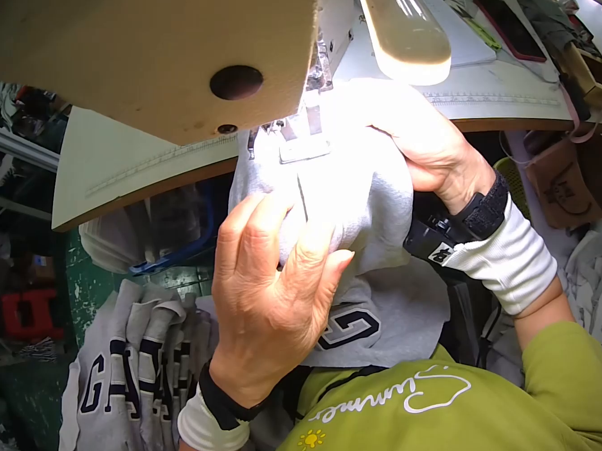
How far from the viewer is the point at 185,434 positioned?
0.205 meters

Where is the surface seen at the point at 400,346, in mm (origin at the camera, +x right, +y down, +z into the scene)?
(139, 172, 346)

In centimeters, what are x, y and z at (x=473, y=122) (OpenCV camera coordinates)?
(21.5, -13.6, 28.5)

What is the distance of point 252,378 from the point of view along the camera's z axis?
0.164 m

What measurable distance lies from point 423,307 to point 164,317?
44.0cm

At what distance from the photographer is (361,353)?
1.166 feet

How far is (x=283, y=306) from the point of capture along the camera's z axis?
0.143 meters

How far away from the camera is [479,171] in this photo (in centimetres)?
17.4

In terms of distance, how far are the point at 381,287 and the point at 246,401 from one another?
1.238ft

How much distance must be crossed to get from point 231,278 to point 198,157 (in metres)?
0.253

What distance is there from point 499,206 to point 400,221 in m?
0.084

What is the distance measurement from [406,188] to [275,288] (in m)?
0.116

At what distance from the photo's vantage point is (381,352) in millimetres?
343

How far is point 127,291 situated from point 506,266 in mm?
486

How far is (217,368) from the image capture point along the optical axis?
17.3 centimetres

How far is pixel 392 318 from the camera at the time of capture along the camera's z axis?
0.444 metres

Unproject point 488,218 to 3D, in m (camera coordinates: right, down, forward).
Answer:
(0.146, -0.007, 0.180)

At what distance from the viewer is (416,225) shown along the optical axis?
0.235m
